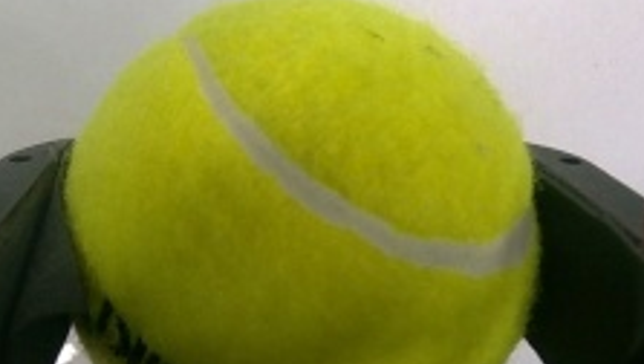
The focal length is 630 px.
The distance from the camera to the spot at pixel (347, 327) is 7.3 centimeters.
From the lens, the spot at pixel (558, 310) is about 9.5 centimeters away.
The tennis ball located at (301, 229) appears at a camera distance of 7.4 centimeters.
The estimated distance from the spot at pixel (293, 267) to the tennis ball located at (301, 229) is 0.5 centimeters.
